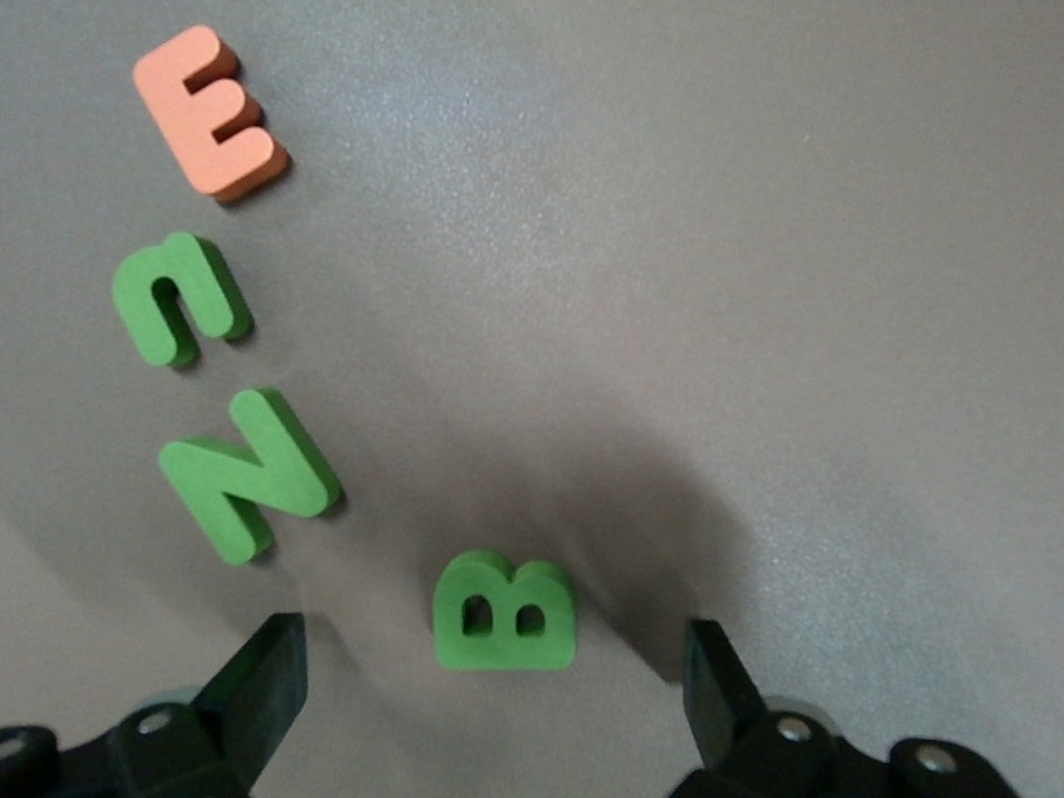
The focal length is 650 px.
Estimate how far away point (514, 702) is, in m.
0.152
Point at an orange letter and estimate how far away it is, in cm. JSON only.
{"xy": [205, 115], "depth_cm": 13.5}
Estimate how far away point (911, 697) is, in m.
0.148
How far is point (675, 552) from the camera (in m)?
0.147
